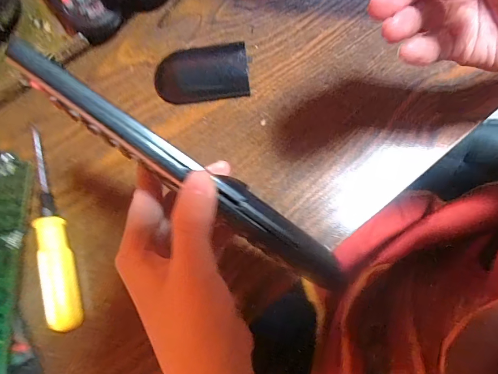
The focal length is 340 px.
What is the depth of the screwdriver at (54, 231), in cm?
25.3
